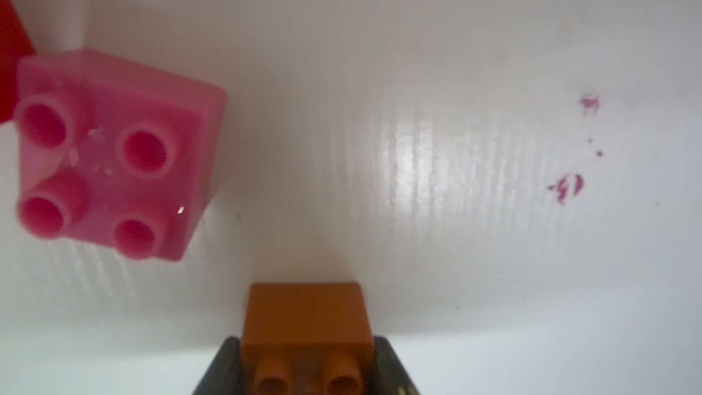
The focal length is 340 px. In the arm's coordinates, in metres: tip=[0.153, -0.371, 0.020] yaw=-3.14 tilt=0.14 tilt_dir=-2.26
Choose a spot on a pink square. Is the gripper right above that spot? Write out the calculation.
Pink square: pixel (118, 124)
Where the gripper would land: (307, 355)
Offset right in the image ≈ -0.035 m
Offset up in the image ≈ 0.065 m
Image right, in the arm's axes = (cos(yaw), sin(yaw)) = (cos(-3.14), sin(-3.14)) = (-1.000, -0.002)
Image up, in the arm's axes = (-sin(yaw), cos(yaw)) = (0.002, -1.000)
Move = offset right · image right + offset up · image up = -0.035 · (-1.000, -0.002) + 0.065 · (0.002, -1.000) = (0.035, -0.065) m
Goal = tip + move = (0.153, -0.371) + (0.035, -0.065) = (0.188, -0.436) m
Distance to move = √(0.035² + (-0.065)²) = 0.074 m
Lined up (within 0.02 m)? 0.074 ≥ 0.02, so no
